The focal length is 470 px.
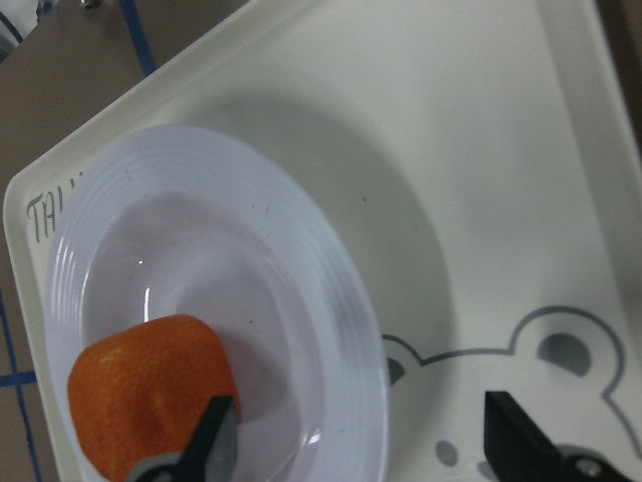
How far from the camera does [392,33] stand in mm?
184

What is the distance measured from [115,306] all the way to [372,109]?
180 mm

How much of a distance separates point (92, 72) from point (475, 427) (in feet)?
0.94

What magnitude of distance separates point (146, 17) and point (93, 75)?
5.7cm

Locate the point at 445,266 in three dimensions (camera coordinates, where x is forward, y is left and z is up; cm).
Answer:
(18.0, -4.8, -0.9)

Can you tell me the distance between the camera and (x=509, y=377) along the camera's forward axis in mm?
171

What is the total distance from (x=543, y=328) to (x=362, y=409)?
7.1cm

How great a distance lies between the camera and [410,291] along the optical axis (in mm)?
188

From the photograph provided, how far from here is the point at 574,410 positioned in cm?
16.1

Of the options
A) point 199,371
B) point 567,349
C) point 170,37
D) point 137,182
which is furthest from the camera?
point 170,37

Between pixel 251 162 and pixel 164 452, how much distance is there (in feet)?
0.40

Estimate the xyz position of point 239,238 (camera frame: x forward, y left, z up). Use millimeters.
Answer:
(221, 39, 2)

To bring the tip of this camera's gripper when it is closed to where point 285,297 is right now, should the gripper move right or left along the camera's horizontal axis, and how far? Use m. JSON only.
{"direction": "left", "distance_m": 0.030}

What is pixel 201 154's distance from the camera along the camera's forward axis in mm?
203

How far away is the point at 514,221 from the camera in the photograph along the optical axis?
0.17m

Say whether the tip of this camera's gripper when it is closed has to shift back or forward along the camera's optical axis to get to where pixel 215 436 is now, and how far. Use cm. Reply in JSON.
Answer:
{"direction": "back", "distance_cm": 3.7}

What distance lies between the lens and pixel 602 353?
0.507 feet

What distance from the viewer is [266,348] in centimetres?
23.0

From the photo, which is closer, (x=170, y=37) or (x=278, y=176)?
(x=278, y=176)

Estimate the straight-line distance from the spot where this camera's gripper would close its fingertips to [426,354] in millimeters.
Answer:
42

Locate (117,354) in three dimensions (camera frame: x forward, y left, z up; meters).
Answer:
(0.188, 0.083, -0.045)

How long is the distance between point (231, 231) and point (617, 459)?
174 mm

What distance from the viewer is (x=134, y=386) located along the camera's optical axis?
18.4 cm

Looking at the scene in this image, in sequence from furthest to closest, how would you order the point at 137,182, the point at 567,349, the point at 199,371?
the point at 137,182 > the point at 199,371 > the point at 567,349

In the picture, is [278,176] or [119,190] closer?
[278,176]

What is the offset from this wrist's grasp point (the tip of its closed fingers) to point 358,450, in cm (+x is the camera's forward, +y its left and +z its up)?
(1.9, -0.2, -2.2)
